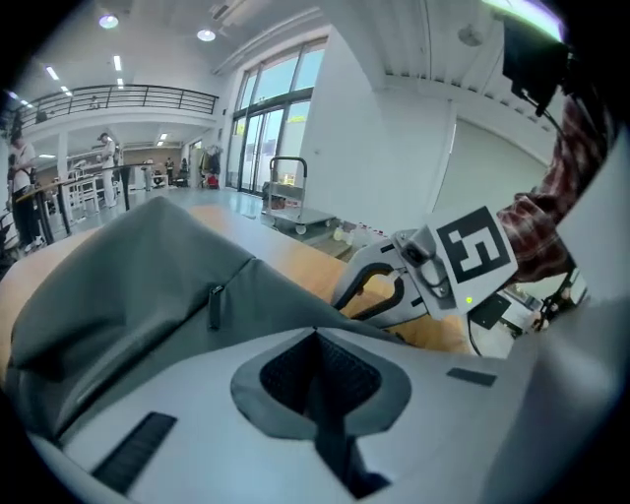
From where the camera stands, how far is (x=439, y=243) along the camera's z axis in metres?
0.109

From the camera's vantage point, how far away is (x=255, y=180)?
3827 millimetres

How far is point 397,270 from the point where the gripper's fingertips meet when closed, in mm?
102

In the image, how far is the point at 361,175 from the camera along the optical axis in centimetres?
215.4

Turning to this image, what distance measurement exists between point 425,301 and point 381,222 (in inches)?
91.90

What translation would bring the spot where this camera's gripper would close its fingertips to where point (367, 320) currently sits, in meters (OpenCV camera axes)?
(0.051, 0.021, 0.042)

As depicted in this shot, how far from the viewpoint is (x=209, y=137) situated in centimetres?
384.0

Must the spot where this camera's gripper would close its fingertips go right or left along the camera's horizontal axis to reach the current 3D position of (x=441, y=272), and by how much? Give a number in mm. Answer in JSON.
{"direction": "right", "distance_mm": 112}

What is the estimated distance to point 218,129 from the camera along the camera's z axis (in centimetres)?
356.9

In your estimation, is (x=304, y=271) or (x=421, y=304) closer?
(x=421, y=304)

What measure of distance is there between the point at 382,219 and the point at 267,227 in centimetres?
213.1

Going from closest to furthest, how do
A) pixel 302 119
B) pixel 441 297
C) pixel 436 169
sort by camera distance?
1. pixel 441 297
2. pixel 436 169
3. pixel 302 119

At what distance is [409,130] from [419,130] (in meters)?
0.143

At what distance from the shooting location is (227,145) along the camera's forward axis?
3.883 metres

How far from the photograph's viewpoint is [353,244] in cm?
228.7

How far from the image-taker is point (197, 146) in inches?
162.86

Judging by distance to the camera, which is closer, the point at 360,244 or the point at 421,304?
the point at 421,304

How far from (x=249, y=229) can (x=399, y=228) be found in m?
2.232

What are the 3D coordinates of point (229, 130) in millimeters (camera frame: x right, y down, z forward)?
(-2798, -4090, 3666)

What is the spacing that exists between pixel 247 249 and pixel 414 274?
1.139 ft

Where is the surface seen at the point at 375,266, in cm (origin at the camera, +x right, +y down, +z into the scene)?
(7.0, 1.4, 16.4)

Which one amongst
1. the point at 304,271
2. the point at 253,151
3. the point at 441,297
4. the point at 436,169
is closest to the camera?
the point at 441,297

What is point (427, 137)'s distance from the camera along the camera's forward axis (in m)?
1.457

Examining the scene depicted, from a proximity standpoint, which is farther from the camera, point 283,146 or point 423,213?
point 283,146

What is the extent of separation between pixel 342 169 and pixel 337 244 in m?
1.317

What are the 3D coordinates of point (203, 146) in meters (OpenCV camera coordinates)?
(-4.203, -4.081, 4.086)
